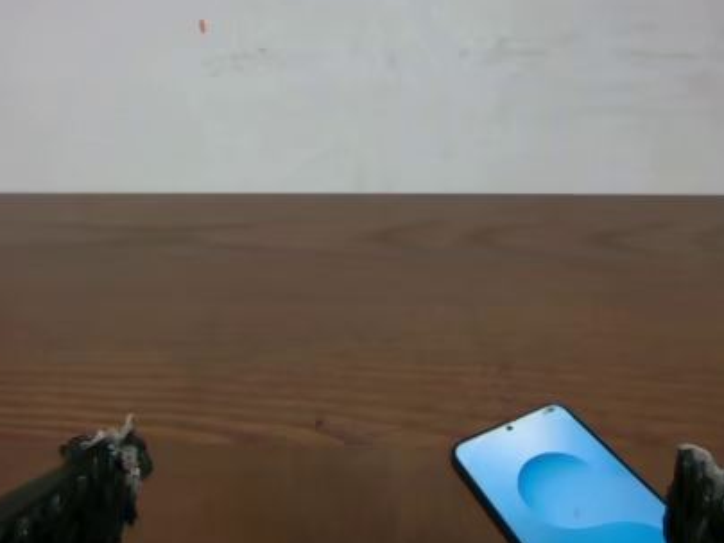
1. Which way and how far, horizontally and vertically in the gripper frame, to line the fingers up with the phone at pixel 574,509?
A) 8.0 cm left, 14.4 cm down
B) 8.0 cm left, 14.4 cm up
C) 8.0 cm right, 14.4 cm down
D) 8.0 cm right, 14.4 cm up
C)
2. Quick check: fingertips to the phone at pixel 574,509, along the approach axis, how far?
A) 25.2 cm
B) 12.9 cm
B)
